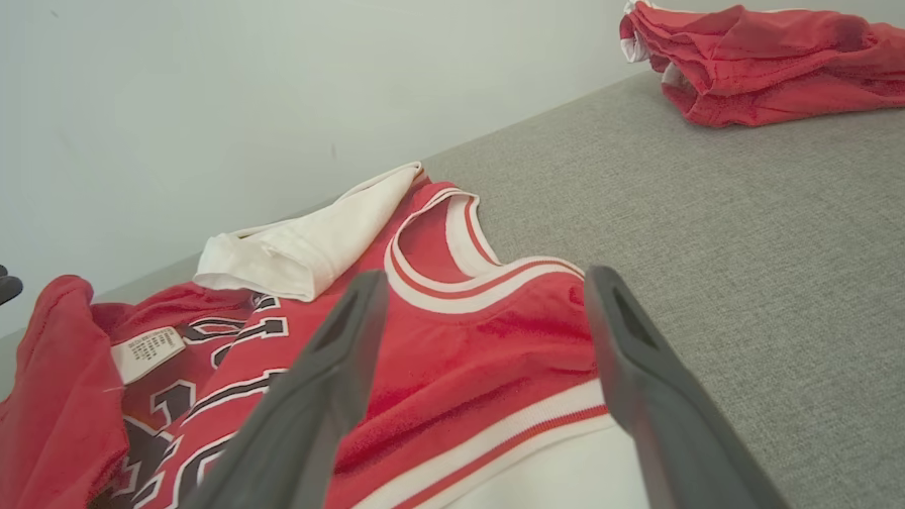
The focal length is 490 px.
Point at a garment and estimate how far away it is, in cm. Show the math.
Pixel: (774, 67)
Endpoints: (794, 119), (802, 10)
Apparent size = √((802 − 794)² + (119 − 10)²) = 109 px
Actual size ≈ 5.9 cm
Depth = focal length × actual size ÷ apparent size = 490 × 5.9 ÷ 109 = 26.5 cm
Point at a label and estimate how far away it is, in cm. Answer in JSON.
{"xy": [141, 354], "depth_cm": 24.7}
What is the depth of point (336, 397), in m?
0.080
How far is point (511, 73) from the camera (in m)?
0.582
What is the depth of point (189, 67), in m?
0.530
